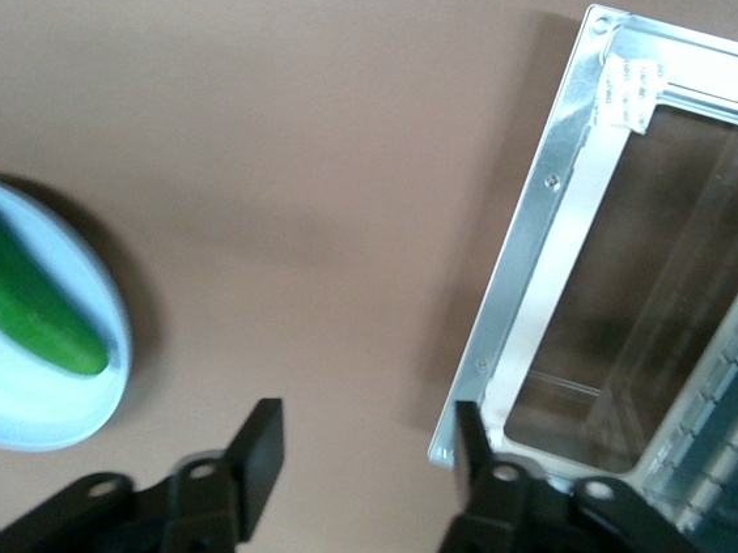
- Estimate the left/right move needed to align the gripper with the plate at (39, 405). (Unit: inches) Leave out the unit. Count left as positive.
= +11.3
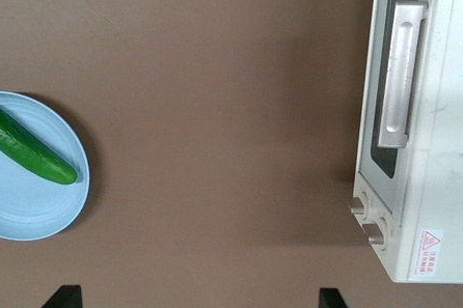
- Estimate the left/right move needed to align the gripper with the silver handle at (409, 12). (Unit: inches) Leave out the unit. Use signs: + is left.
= -6.4
